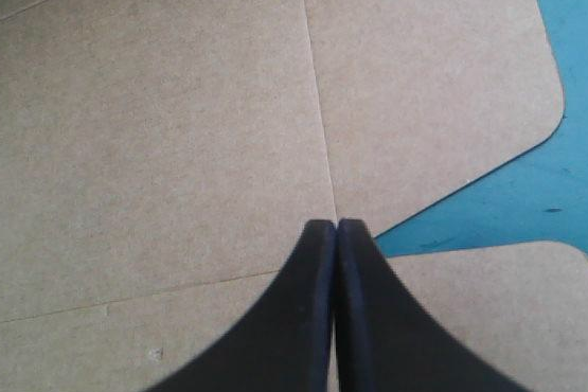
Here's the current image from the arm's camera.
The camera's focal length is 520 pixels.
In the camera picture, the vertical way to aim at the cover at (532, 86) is up.
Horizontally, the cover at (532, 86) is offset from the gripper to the right.
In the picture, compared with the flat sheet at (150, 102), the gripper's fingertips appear lower.
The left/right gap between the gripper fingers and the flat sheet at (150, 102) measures 95 mm to the left.
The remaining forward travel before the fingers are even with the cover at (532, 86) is 91 mm.
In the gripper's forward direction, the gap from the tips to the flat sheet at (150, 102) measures 157 mm.
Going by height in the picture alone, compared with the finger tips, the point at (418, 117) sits higher.
